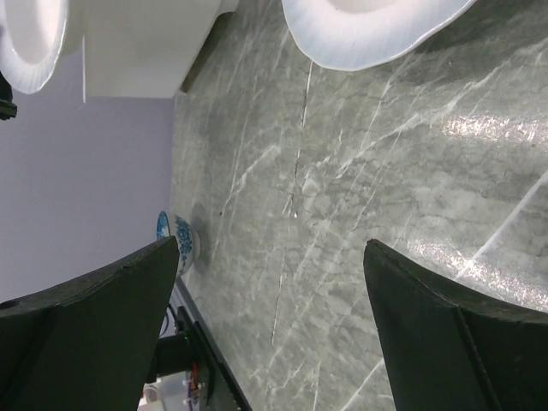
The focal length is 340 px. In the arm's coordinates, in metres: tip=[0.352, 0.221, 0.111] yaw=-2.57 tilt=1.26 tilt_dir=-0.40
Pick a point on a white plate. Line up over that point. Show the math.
White plate: at (345, 34)
Where the gripper would land: (418, 238)
Error right in the image ≈ -0.014 m
Error up in the image ≈ 0.117 m
Image right, in the arm's axes = (cos(yaw), sin(yaw)) = (cos(-2.57), sin(-2.57)) = (-0.841, -0.541)
Image up, in the arm's axes = (-sin(yaw), cos(yaw)) = (0.541, -0.841)
Move = error right · image right + error up · image up = -0.014 · (-0.841, -0.541) + 0.117 · (0.541, -0.841) = (0.075, -0.091) m
Goal = tip + move = (0.352, 0.221) + (0.075, -0.091) = (0.427, 0.130) m
Length of the move = √(0.075² + (-0.091)²) = 0.118 m
Lined up before moving (within 0.02 m)? 0.118 ≥ 0.02, so no
